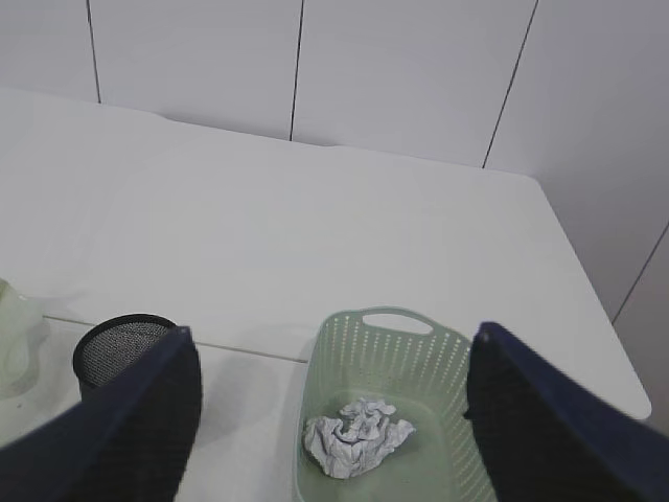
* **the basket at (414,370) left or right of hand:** right
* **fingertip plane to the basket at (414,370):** 12 in
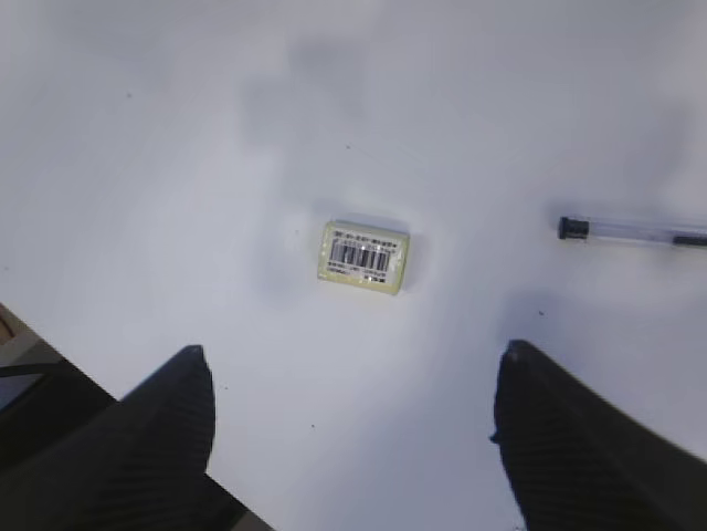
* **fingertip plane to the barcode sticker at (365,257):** 3 in
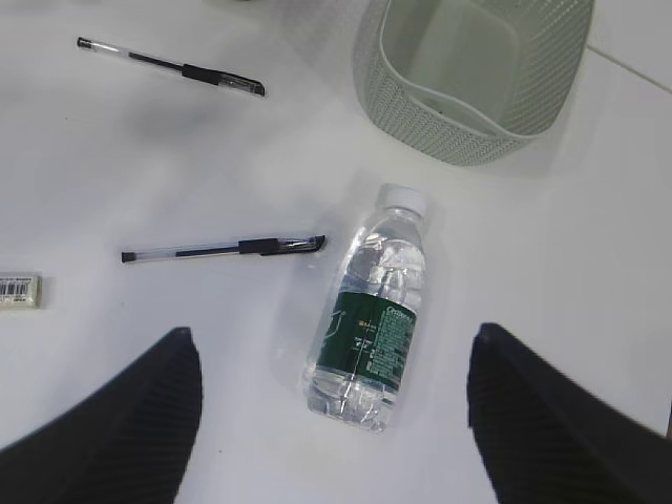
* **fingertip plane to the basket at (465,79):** 16 in
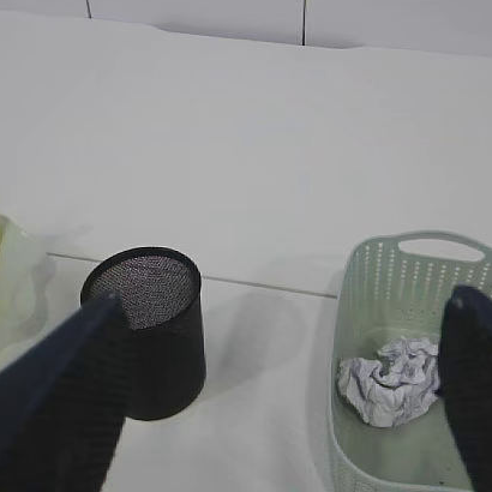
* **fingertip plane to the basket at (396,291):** 13 in
